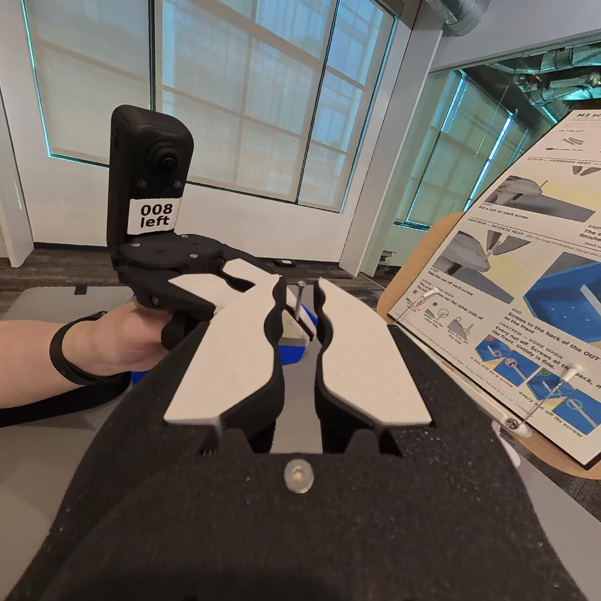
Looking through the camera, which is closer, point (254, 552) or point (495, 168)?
point (254, 552)

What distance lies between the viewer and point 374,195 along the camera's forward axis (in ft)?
10.787

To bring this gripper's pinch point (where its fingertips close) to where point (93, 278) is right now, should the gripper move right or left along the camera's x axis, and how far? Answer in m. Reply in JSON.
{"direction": "left", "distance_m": 1.609}

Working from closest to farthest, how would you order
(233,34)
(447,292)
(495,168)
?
(447,292), (233,34), (495,168)

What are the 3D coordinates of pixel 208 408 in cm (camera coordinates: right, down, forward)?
(-2.3, 2.7, 6.4)

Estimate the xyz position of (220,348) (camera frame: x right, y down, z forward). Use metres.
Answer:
(-0.026, 0.016, 0.082)

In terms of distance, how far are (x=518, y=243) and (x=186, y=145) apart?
0.420 m

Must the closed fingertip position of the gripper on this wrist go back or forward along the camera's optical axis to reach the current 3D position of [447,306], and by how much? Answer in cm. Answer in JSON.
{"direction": "forward", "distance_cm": 25.0}

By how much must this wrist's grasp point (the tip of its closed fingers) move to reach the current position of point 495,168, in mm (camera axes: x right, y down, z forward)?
(3650, -2447, 4564)

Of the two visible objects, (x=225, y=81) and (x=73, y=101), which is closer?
(x=73, y=101)

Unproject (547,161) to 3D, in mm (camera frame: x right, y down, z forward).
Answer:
(365, -205, 373)

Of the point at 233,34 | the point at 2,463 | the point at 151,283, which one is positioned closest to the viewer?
the point at 151,283

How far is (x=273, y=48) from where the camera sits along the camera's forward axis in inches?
92.96

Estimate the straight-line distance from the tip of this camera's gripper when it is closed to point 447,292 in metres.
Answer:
0.347

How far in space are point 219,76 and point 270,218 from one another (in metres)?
1.346

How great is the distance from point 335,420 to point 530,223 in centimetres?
43.5

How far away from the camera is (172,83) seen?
2.141 m

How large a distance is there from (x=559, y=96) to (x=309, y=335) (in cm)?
510.8

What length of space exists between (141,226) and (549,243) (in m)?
0.460

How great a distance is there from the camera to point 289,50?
2.427 meters

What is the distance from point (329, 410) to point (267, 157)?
317.5 centimetres

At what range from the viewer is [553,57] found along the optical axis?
2.493 m

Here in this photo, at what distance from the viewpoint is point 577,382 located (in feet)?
0.888

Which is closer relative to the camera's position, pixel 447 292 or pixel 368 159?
pixel 447 292

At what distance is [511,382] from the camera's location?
307mm

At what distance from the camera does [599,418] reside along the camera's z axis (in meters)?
0.252

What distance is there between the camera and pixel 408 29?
9.055 ft
